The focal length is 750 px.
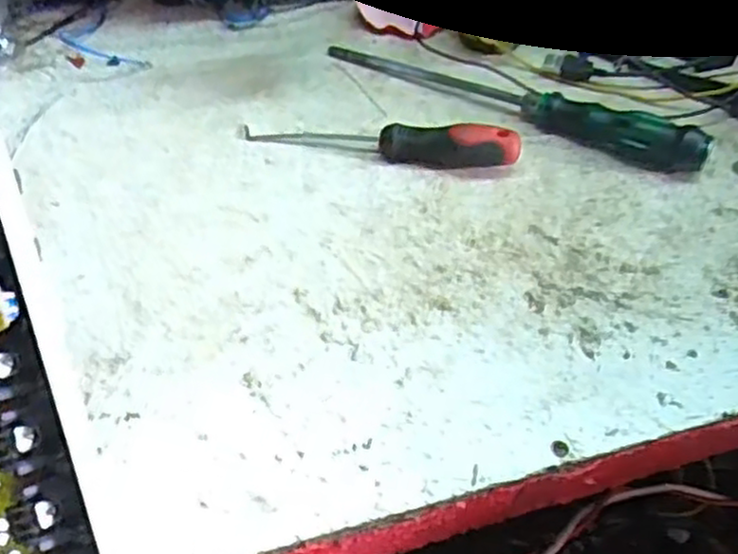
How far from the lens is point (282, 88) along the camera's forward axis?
477 mm

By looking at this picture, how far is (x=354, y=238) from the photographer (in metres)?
0.397

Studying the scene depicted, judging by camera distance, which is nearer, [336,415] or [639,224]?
[336,415]

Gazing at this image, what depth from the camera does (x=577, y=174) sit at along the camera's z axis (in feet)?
1.403

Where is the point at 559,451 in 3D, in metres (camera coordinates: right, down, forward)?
(0.082, 0.075, 0.321)

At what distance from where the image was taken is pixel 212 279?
1.252ft

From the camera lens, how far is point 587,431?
0.326 meters

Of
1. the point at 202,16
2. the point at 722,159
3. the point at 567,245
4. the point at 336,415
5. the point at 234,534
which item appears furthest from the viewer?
the point at 202,16

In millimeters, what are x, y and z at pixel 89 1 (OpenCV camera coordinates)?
(-200, -197, 536)

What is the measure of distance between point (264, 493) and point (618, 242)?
222mm

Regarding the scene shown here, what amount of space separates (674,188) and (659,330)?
10.1 centimetres

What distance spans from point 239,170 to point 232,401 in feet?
0.490

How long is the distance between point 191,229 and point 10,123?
0.496 feet

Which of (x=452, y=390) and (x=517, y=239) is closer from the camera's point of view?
(x=452, y=390)

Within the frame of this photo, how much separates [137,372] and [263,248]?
0.092m

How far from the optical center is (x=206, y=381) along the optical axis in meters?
0.345

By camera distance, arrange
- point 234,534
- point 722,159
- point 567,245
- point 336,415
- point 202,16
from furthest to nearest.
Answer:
point 202,16 > point 722,159 > point 567,245 > point 336,415 > point 234,534

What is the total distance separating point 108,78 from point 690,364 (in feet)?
1.267

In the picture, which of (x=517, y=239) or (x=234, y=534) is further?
(x=517, y=239)

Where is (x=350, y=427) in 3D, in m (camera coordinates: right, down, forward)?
(-0.008, 0.066, 0.330)

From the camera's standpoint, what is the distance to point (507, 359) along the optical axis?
34.9 centimetres

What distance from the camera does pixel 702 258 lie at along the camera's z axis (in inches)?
15.30

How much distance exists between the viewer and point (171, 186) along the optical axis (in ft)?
1.385
